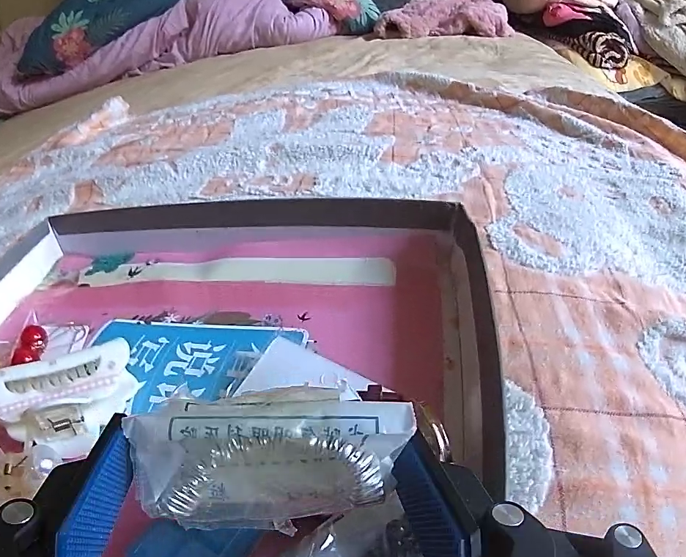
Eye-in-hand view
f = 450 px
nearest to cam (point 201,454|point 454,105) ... point 201,454
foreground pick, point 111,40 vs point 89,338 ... point 89,338
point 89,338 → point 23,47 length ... 60.6in
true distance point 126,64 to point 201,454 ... 59.8in
